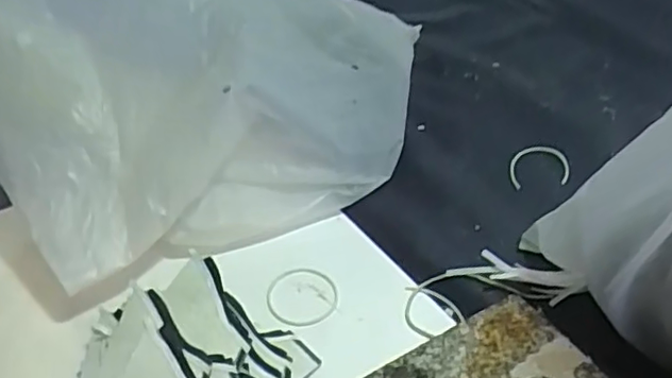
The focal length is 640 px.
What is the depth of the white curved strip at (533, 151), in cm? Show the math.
Opposite edges: (508, 169), (570, 169)
Actual size: about 5.0 cm
Size in pixels = 570 - 508 = 62 px
Depth = focal length * actual size / size in pixels = 640 * 5.0 / 62 = 51.6 cm
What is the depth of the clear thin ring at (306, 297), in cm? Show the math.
Opposite edges: (266, 297), (338, 297)
Actual size: about 4.8 cm
Size in pixels = 338 - 266 = 72 px
Depth = focal length * actual size / size in pixels = 640 * 4.8 / 72 = 42.7 cm
